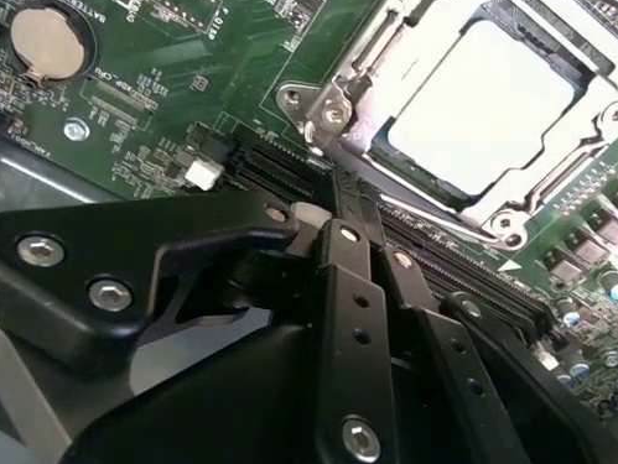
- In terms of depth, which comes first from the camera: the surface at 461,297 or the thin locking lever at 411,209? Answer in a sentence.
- In the comparison between the surface at 461,297 and the thin locking lever at 411,209, the closer to the camera is the surface at 461,297.
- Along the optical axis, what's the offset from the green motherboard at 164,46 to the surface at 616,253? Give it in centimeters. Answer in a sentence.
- Relative to the camera, the surface at 616,253 is deeper than the green motherboard at 164,46 by 3.9 cm.
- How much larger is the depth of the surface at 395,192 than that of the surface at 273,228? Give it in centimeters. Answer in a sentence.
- The difference in camera distance, the surface at 395,192 minus the surface at 273,228, is 5.8 cm.
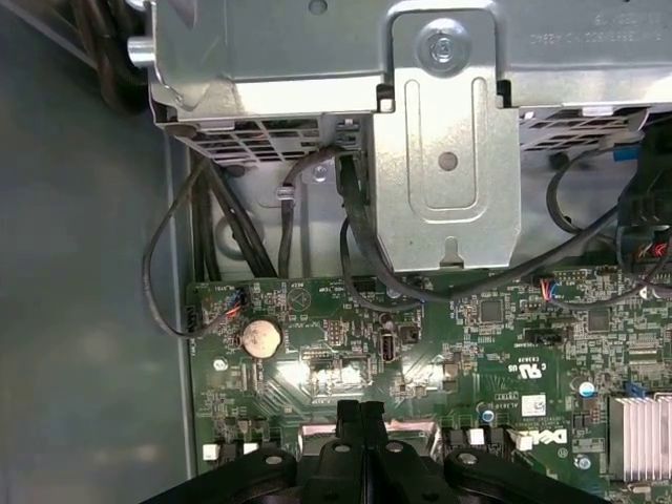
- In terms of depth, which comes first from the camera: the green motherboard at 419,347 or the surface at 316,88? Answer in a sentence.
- In the comparison between the green motherboard at 419,347 and the surface at 316,88, the closer to the camera is the surface at 316,88.
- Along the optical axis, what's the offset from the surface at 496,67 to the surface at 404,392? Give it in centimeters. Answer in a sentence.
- Relative to the camera, the surface at 404,392 is deeper than the surface at 496,67 by 8.8 cm.
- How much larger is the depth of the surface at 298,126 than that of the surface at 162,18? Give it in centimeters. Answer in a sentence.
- The difference in camera distance, the surface at 298,126 minus the surface at 162,18, is 7.5 cm.
